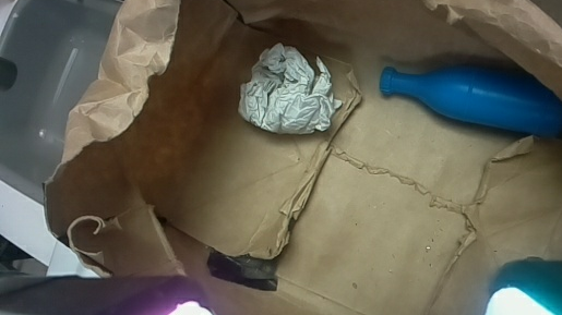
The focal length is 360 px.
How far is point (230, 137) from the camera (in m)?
0.255
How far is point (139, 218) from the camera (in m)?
0.155
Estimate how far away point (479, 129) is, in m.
0.235
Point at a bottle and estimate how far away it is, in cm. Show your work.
Location: (480, 100)
Opposite edges: (471, 123), (483, 67)
Apparent span = √((483 − 471)² + (123 − 67)²) = 57 px
Actual span ≈ 3.4 cm
Depth = focal length × actual span ÷ apparent span = 360 × 3.4 ÷ 57 = 21.5 cm
